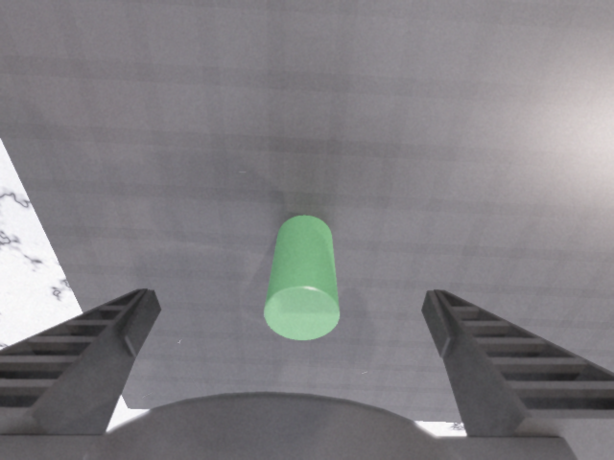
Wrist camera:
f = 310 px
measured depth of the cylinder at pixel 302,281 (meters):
0.101
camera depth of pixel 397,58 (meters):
0.107
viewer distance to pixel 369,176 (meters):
0.129
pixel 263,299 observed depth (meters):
0.168
